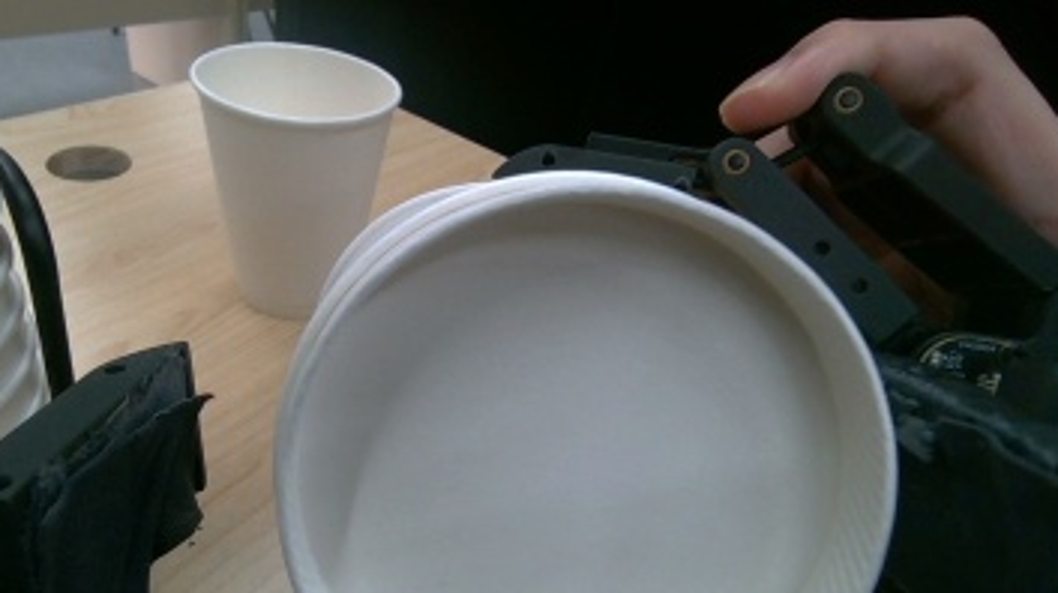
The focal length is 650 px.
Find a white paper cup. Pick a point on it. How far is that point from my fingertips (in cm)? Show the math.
Where the fingertips would meet: at (492, 402), depth ≈ 11.4 cm
White paper cup: at (678, 561), depth ≈ 9.0 cm
Forward = object depth - fingertip depth = 9.0 - 11.4 = -2.4 cm
Right of the fingertips ≈ 2.4 cm
Down from the fingertips ≈ 2.1 cm
Straight-line distance = √(forward² + right² + down²) = √((-2.4)² + 2.4² + 2.1²) = 4.0 cm
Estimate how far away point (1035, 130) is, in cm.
14.0
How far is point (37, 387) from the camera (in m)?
0.176
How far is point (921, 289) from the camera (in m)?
0.145
